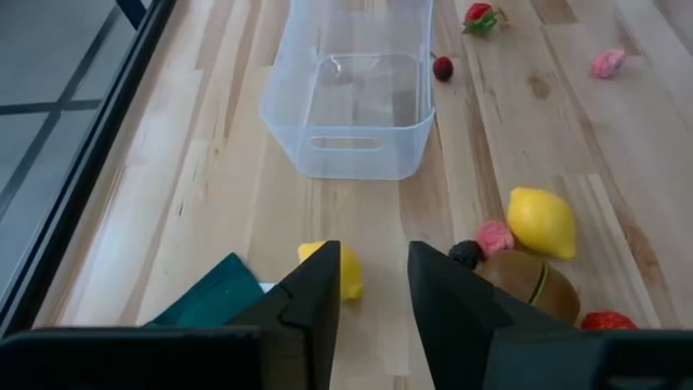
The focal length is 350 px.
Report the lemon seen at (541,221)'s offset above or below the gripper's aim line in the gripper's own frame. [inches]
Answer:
Down 1.9 inches.
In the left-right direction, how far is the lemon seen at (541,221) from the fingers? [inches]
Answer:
Right 5.2 inches.
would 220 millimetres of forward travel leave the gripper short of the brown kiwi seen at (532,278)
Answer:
No.
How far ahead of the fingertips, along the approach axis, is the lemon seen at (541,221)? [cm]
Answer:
14.1 centimetres.
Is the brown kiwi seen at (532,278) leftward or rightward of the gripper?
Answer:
Right.
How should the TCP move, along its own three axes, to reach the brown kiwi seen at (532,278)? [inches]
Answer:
Right 4.3 inches, down 2.9 inches, forward 4.0 inches.
